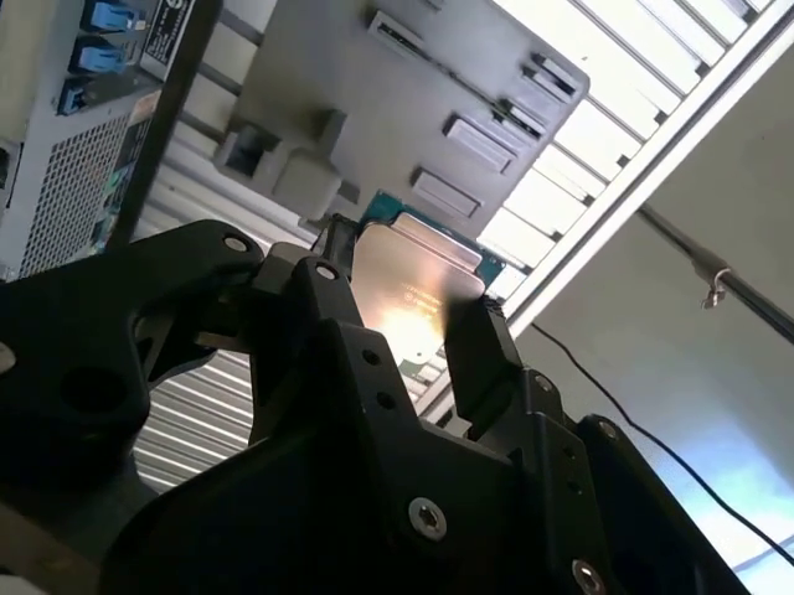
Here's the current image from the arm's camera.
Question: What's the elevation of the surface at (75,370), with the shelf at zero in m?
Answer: It's 0.335 metres up.

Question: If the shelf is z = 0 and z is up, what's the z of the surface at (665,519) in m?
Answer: It's 0.333 metres up.

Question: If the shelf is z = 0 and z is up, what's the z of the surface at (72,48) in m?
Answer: It's 0.145 metres up.

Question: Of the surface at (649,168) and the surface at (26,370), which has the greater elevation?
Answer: The surface at (26,370) is higher.

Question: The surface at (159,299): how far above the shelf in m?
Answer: Its height is 0.315 metres.

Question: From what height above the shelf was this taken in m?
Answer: It's 0.384 metres up.

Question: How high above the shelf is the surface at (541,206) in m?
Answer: Its height is 0.000 metres.

